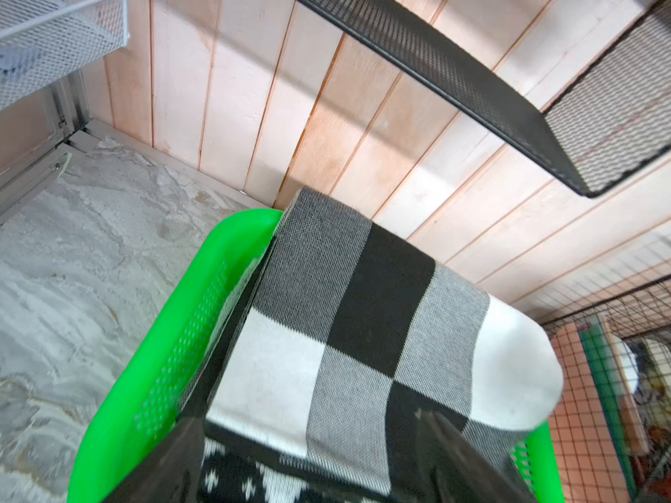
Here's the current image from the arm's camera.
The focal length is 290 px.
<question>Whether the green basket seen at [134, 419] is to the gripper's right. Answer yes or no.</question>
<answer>No</answer>
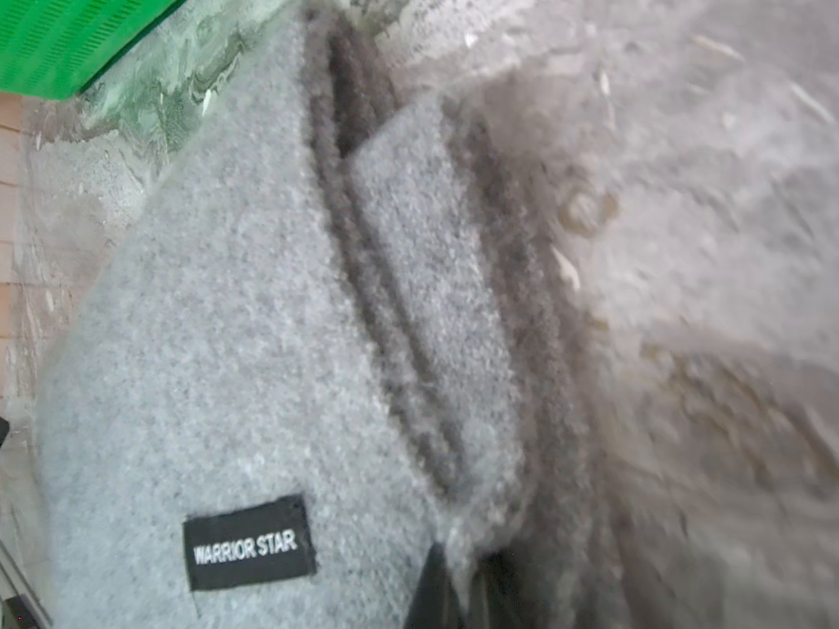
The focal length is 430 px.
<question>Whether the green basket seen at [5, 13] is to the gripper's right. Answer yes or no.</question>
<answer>No</answer>
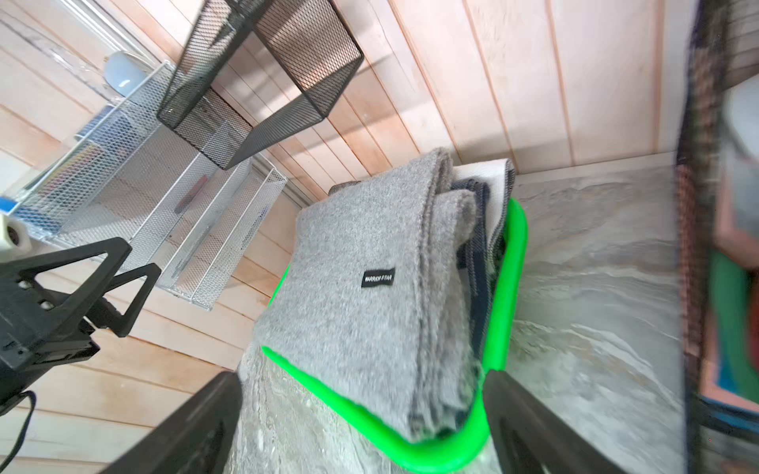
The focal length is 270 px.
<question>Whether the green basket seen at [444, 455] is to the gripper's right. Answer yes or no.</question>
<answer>Yes</answer>
